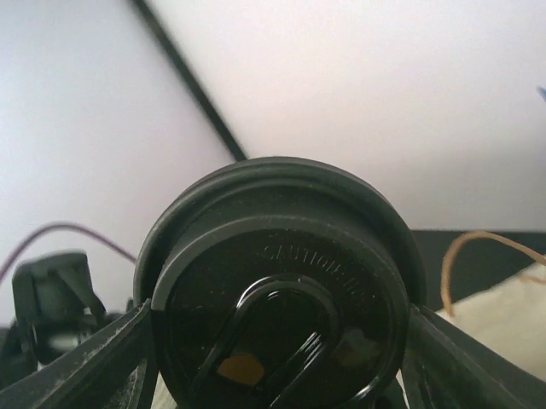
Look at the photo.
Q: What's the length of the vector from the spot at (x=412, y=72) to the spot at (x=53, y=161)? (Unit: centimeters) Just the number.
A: 72.4
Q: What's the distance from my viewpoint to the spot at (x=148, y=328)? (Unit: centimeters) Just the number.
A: 9.2
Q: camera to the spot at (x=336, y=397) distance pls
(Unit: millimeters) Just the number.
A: 94
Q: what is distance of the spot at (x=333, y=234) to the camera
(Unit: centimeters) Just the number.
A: 7.7
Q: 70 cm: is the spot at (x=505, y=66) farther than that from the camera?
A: no
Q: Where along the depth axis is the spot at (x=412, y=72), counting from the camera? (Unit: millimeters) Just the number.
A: 579
